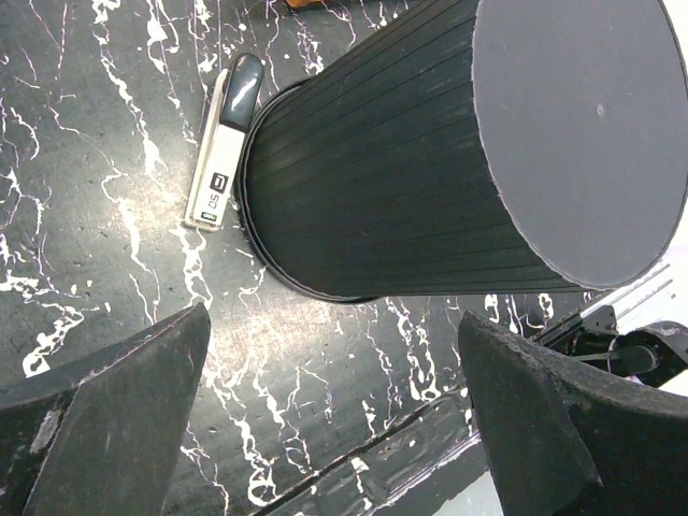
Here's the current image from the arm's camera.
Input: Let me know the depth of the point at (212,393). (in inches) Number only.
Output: 15.1
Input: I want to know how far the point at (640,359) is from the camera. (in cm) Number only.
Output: 51.6
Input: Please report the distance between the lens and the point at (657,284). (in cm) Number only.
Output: 74.1
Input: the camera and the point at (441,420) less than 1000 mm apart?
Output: Yes
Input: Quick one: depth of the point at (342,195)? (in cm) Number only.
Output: 26.5
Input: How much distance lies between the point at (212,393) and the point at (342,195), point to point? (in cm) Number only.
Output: 23.3
